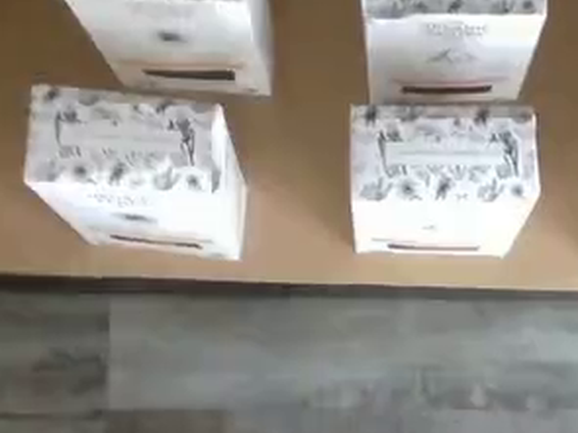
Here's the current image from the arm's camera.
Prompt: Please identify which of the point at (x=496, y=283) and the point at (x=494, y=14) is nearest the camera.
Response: the point at (x=494, y=14)

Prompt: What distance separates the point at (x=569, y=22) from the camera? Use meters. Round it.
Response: 0.97 m

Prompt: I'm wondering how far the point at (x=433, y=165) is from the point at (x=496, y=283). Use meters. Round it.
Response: 0.20 m

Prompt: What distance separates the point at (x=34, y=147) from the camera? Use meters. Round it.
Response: 0.78 m

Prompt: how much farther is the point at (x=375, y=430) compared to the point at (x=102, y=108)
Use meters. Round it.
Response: 0.19 m

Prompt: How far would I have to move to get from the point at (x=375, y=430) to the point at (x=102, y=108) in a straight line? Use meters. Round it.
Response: 0.36 m

